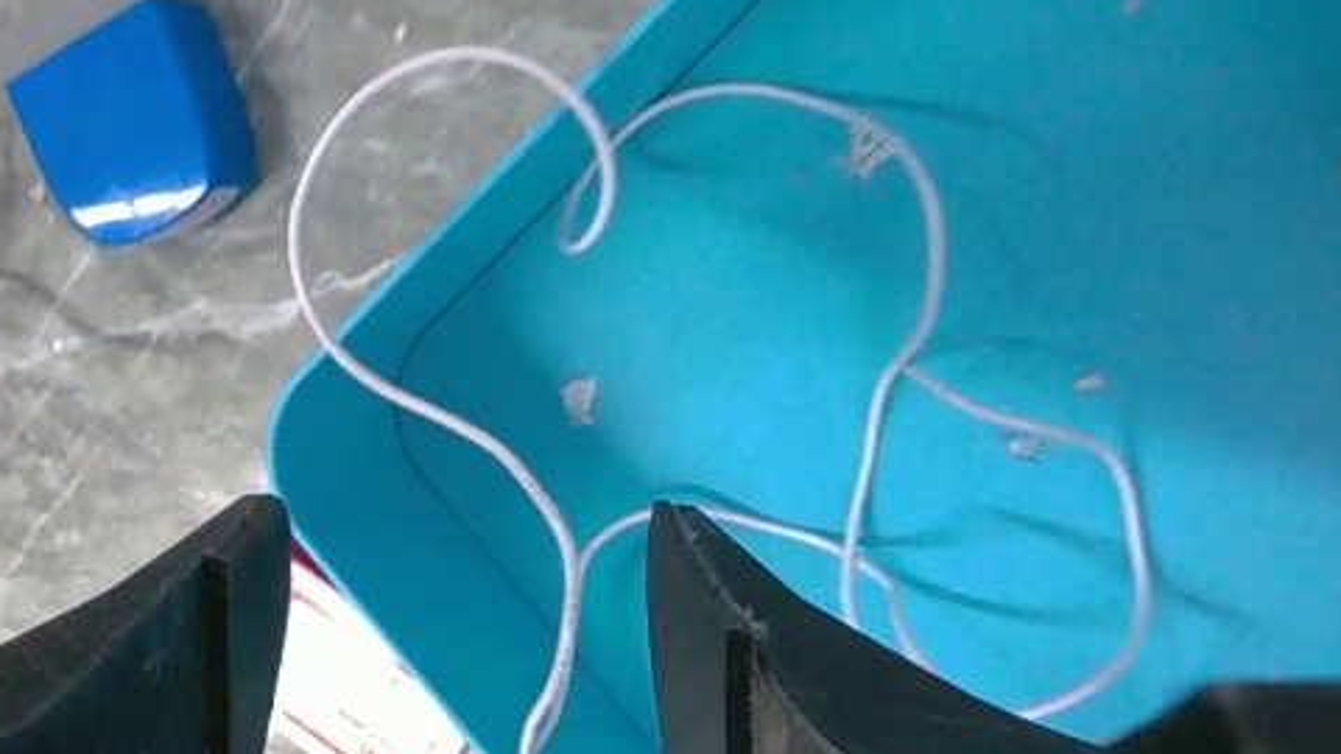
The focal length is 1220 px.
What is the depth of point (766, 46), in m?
0.222
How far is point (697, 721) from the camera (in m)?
0.106
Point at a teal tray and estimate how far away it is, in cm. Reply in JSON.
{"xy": [1269, 74], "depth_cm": 19.8}
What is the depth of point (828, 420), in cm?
22.8
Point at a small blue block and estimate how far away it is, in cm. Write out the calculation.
Position in the image: (118, 71)
Edge pixels: (30, 143), (227, 64)
Apparent size = √((227 − 30)² + (143 − 64)²) = 212 px
Real size ≈ 4.5 cm
Depth = focal length × real size / apparent size = 1220 × 4.5 / 212 = 25.9 cm
